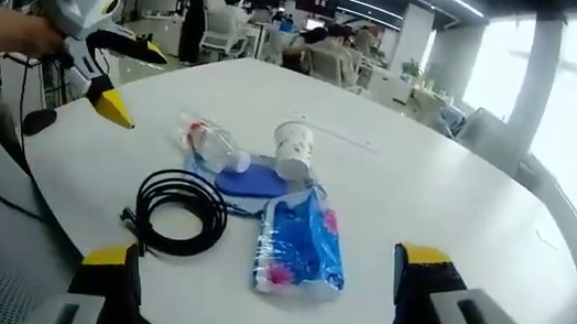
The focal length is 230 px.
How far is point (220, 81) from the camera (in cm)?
78.3
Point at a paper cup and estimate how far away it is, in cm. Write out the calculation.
Position in the image: (292, 136)
Endpoints: (293, 121), (293, 180)
Apparent span = 180 - 121 = 59 px
True span ~ 9.9 cm
Depth = focal length * true span / apparent span = 230 * 9.9 / 59 = 38.6 cm
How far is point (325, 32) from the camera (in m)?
2.179
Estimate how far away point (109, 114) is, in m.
0.202
